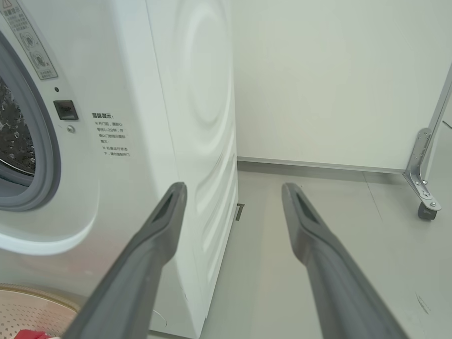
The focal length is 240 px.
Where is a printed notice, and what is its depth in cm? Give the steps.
Position in the image: (110, 127)
Edges: (106, 113), (118, 157)
Size in the image = √((118 - 106)² + (157 - 113)²) = 46 px
Actual size ≈ 4.4 cm
Distance = focal length · actual size / size in the image = 240 · 4.4 / 46 = 23.0 cm
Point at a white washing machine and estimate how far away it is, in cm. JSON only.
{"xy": [71, 84], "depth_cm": 21.6}
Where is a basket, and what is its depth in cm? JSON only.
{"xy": [0, 309], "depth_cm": 46.4}
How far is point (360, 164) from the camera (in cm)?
83.6
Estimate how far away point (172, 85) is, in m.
0.280
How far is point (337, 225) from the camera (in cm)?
72.7
